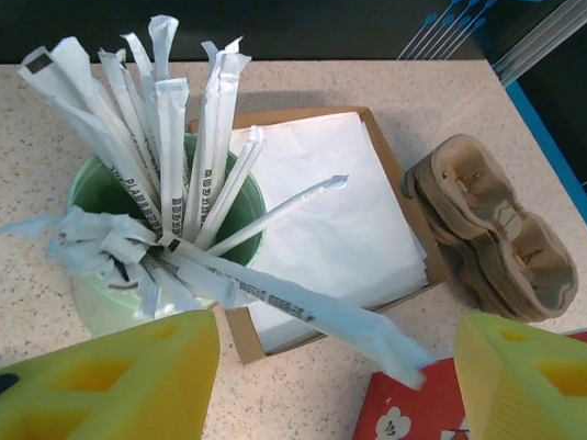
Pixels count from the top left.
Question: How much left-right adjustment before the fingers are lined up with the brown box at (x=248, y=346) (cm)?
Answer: left 6.9

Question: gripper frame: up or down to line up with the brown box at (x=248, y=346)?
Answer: down

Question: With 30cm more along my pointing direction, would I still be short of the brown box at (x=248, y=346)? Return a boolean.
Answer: false

